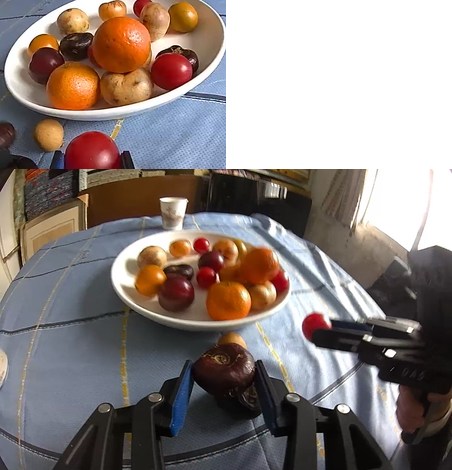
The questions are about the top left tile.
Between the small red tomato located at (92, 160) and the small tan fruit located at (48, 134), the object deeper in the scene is the small tan fruit.
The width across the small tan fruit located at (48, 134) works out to 1.0 inches.
